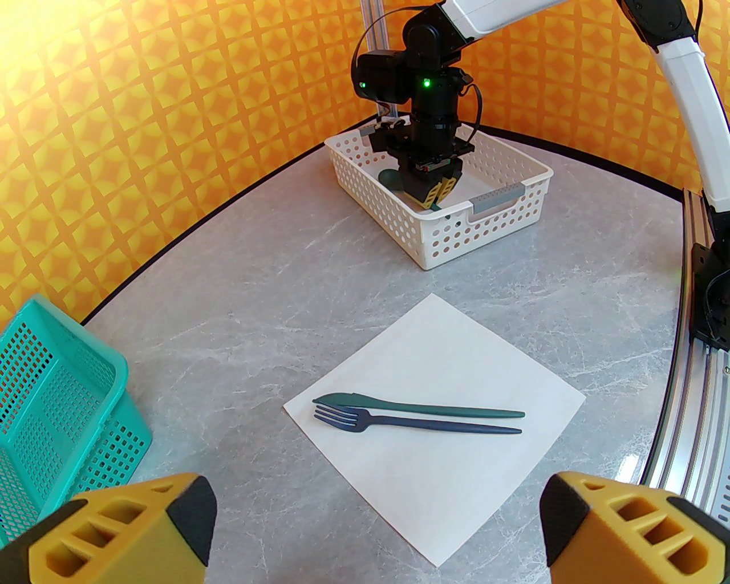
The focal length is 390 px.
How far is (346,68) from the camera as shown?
0.733 meters

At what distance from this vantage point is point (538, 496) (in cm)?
25.0

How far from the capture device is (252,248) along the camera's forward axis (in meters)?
0.526

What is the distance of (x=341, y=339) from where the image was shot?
390 millimetres

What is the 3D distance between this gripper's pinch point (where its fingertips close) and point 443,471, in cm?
21.8

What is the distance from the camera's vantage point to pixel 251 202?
24.57 inches

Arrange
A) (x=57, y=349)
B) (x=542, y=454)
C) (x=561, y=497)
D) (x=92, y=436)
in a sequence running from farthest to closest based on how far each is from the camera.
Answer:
(x=57, y=349), (x=542, y=454), (x=92, y=436), (x=561, y=497)

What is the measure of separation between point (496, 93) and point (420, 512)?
0.778 m

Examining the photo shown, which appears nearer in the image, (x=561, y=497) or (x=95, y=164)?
(x=561, y=497)

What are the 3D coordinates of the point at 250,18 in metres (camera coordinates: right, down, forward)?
(-0.212, -0.519, 0.510)

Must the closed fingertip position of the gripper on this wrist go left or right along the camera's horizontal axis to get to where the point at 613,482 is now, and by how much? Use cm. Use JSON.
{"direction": "right", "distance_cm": 6.9}

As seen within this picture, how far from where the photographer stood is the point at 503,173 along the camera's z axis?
513 mm

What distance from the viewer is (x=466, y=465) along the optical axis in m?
0.281

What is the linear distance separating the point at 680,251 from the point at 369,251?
1.510 feet

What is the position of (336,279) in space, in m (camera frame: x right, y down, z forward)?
(-0.036, -0.031, 0.453)

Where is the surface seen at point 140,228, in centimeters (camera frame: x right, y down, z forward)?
(-37.7, -12.8, 54.0)

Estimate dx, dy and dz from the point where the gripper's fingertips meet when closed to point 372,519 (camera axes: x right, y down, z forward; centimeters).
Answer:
(0.9, 11.9, 17.0)

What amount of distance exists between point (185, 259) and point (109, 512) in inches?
21.35

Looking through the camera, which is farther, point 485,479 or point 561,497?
point 485,479

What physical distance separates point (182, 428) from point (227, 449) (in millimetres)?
62

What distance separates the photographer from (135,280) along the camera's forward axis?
1.739ft

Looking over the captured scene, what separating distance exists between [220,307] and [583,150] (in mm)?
730

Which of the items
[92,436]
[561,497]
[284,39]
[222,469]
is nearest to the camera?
[561,497]

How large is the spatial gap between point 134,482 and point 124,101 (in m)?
0.524

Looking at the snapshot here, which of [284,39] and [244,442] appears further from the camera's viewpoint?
[284,39]

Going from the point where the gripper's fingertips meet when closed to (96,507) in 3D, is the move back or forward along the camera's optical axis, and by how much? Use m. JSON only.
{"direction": "back", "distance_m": 0.035}

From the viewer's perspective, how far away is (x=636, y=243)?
0.427 meters
